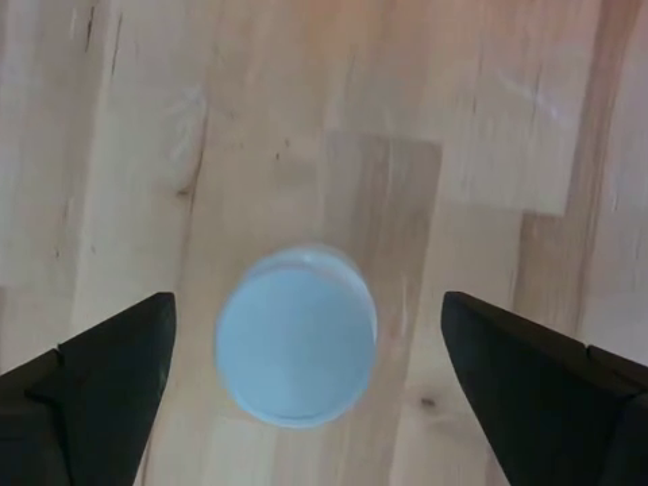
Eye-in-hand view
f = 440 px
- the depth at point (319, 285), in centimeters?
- 9.1 cm
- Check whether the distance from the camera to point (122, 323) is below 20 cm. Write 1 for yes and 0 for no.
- 1
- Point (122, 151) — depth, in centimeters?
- 16.4 cm
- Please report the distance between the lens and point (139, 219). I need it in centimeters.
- 16.4 cm
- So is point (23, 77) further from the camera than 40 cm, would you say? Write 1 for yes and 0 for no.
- 0
